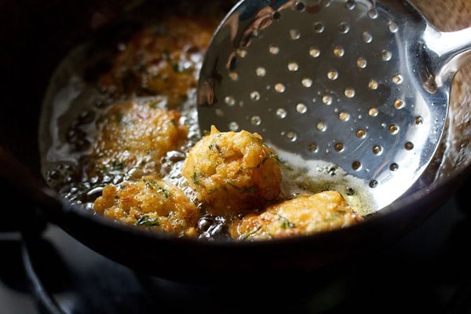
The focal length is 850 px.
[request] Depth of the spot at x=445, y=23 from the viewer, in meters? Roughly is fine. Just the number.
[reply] 0.42
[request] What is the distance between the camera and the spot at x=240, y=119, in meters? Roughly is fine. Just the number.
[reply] 0.43
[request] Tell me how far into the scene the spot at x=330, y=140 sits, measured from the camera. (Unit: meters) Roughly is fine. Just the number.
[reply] 0.42
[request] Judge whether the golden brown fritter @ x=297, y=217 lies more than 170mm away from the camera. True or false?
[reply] True.
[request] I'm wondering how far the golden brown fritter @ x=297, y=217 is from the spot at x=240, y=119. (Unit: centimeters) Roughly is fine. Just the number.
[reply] 8
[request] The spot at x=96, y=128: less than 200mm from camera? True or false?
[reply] False.
